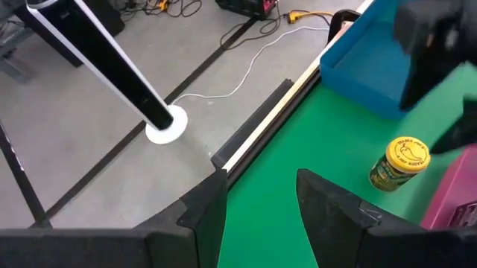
> How far should the jaws open to grab the yellow-capped jar?
about 5.2 centimeters
> How far does the camera sit from the yellow-capped jar?
about 30.9 centimeters
